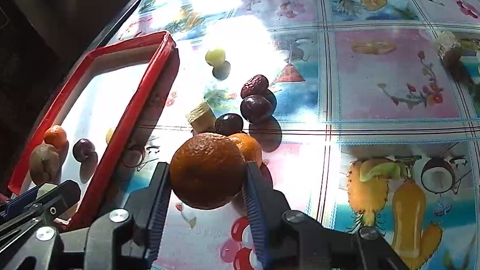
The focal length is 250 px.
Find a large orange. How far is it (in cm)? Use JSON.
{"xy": [207, 170], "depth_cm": 10.3}
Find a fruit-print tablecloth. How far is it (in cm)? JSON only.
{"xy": [391, 99], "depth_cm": 17.8}
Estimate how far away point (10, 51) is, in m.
1.342
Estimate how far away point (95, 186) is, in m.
0.222
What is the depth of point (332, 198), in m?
0.154
